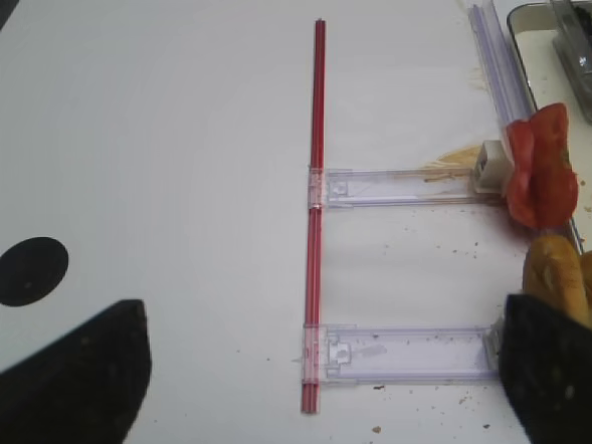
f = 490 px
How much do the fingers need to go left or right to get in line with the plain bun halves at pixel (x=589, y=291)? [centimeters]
My estimate is 13.8 centimeters to the right.
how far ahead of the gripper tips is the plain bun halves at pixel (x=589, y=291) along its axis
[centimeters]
It's 12.1 centimeters.
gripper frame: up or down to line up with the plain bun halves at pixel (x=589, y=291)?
Shift down.
